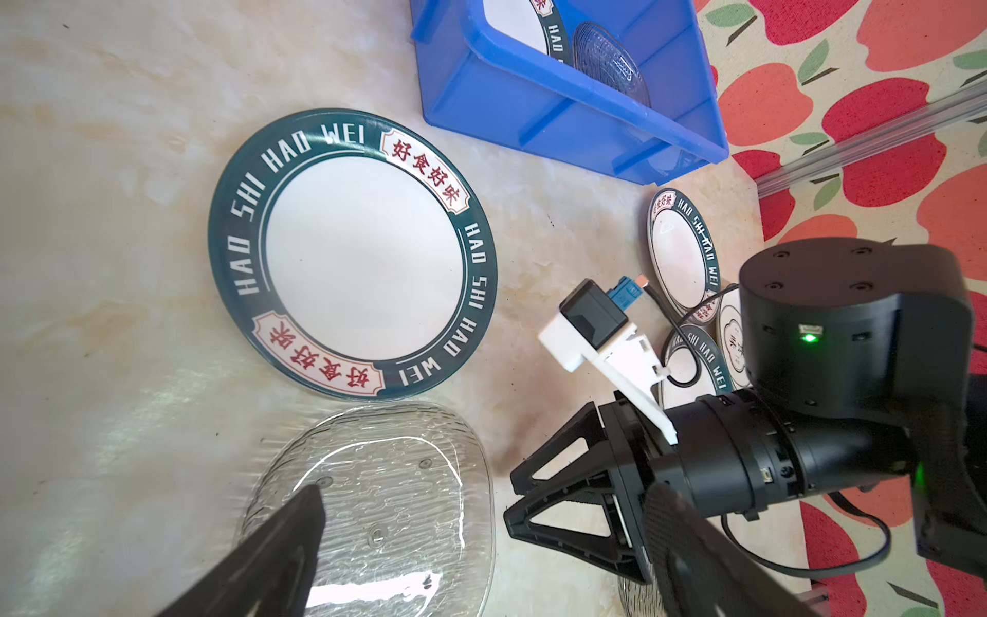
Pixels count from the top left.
Taking the blue plastic bin at pixel (498, 93) as the starting point, is the lettered plate at pixel (354, 258) up or down in the frame?
(A) up
(B) down
Answer: (B)
Which lateral direction in the image, right or left, should the lettered plate at pixel (354, 258) be shifted to align with the gripper?
(A) right
(B) left
Answer: (A)
Is the blue plastic bin at pixel (498, 93) to the left of the tool center point of the end effector?
(A) Yes
(B) No
Answer: (B)
